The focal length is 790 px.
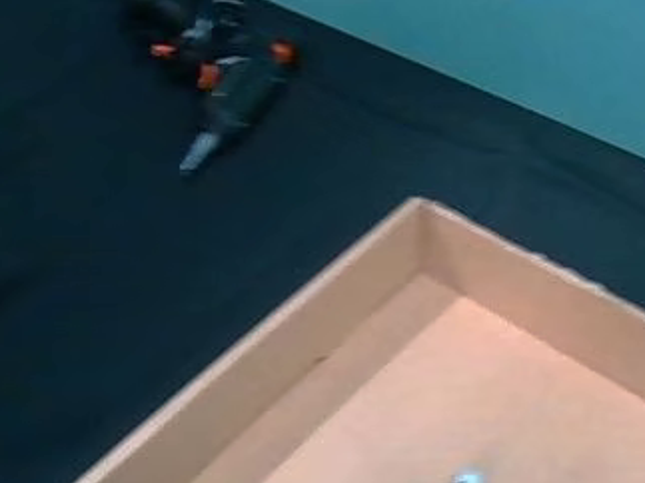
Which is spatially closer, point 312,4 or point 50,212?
point 50,212

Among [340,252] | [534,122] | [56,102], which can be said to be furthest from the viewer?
[56,102]

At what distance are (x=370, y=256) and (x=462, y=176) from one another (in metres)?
0.104

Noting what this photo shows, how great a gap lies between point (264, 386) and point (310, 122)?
0.612 ft

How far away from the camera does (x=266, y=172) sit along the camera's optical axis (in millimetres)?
412

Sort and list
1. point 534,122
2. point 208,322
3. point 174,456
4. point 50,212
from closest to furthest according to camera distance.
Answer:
1. point 174,456
2. point 208,322
3. point 50,212
4. point 534,122

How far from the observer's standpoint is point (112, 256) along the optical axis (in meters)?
0.375

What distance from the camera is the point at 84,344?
337 mm

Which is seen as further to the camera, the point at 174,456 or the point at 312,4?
the point at 312,4

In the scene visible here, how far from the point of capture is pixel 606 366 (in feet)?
1.003

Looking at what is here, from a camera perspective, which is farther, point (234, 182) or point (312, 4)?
point (312, 4)

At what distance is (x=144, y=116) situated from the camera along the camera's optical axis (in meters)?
0.452

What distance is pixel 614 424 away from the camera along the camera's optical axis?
29.3 centimetres

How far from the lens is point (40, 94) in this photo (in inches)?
18.66

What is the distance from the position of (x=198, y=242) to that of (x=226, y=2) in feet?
0.480

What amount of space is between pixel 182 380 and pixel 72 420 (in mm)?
47

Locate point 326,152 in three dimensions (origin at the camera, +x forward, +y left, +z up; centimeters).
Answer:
(42.1, -0.2, 4.6)

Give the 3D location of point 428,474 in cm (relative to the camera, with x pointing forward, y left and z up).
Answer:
(28.2, -3.9, -8.5)

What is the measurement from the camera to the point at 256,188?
1.323ft

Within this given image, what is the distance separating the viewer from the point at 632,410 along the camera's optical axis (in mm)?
297

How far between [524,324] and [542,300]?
0.018 metres

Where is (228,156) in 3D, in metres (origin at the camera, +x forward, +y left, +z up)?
(0.423, 0.050, 0.044)

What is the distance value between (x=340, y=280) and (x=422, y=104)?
0.170 meters
